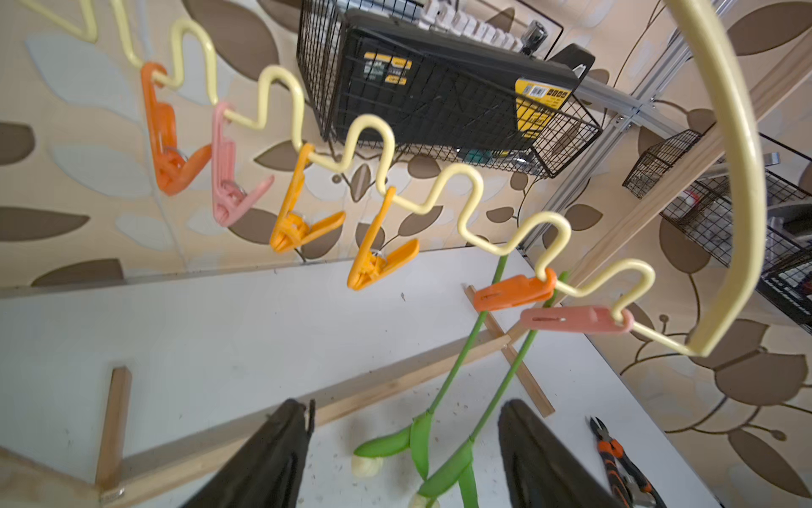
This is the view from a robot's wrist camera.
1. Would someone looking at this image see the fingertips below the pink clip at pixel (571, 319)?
Yes.
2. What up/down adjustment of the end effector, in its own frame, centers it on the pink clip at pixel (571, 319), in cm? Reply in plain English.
Go 3.1 centimetres down.
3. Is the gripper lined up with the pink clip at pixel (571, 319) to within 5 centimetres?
no
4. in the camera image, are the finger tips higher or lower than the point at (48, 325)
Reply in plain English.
The finger tips are lower in the camera image.
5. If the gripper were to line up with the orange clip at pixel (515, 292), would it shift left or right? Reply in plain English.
From what I can see, right.
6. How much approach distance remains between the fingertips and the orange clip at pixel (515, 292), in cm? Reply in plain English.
I'd say 8.5 centimetres.
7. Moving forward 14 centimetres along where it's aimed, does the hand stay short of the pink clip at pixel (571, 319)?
no
